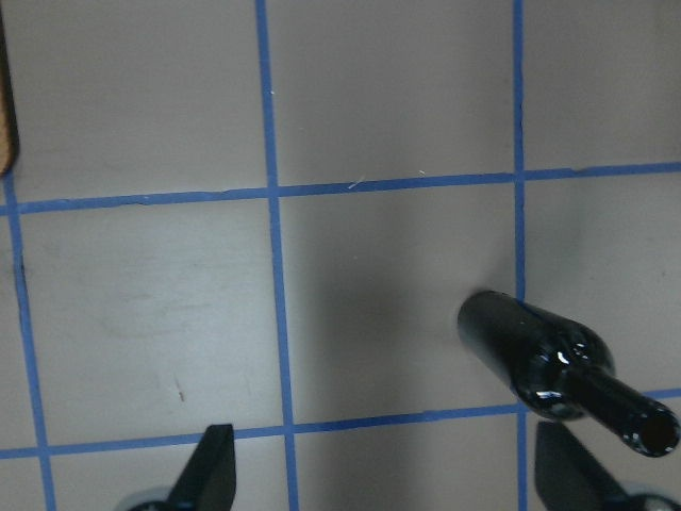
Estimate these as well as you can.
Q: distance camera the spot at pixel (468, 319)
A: 46.2 centimeters.
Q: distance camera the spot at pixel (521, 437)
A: 51.4 centimeters.
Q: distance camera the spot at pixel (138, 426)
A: 48.6 centimeters.
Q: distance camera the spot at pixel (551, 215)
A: 48.9 centimeters.
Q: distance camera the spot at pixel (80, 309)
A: 46.9 centimeters.
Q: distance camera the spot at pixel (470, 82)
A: 46.9 centimeters.
